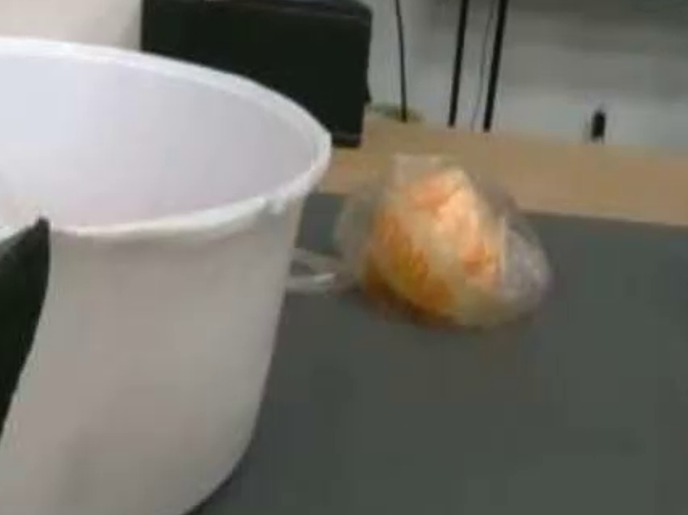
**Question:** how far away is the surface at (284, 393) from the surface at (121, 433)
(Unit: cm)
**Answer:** 12.9

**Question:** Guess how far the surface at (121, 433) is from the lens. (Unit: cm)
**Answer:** 22.9

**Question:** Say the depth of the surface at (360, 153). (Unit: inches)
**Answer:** 27.6

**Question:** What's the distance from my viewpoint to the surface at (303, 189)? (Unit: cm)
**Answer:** 25.0

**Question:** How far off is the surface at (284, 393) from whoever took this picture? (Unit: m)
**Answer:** 0.351

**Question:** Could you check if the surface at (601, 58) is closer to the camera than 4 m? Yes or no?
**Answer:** yes

